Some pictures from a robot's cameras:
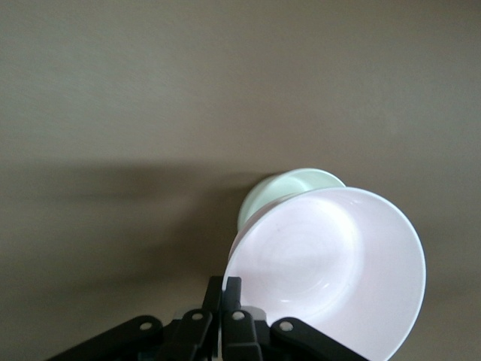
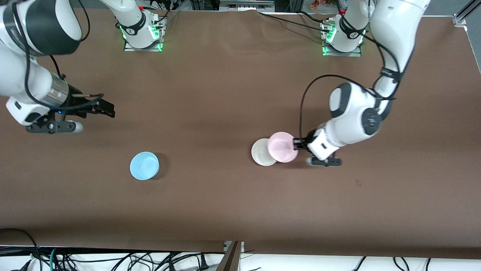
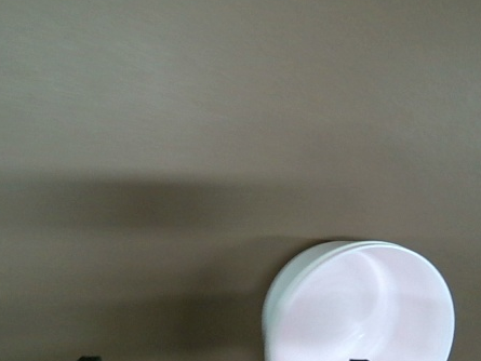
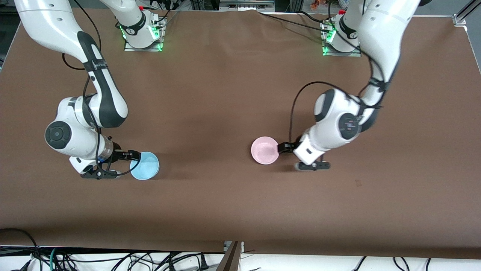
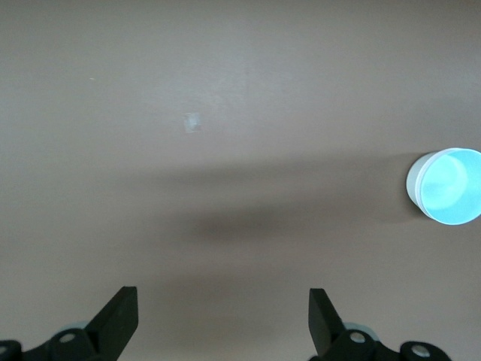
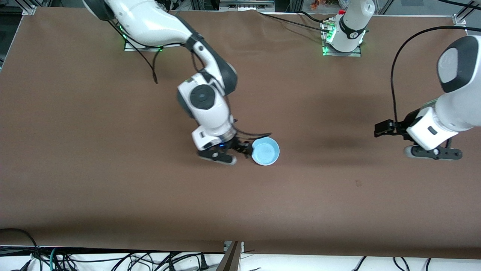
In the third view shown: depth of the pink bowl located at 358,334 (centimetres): 29.0
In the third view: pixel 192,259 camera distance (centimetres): 25.6
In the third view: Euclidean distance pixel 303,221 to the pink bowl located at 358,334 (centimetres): 9.6
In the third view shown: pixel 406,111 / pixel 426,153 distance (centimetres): 3.4
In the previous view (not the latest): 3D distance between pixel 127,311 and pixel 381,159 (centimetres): 46.0
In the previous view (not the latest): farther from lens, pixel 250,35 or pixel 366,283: pixel 366,283
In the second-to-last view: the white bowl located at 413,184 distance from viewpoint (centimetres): 46.7
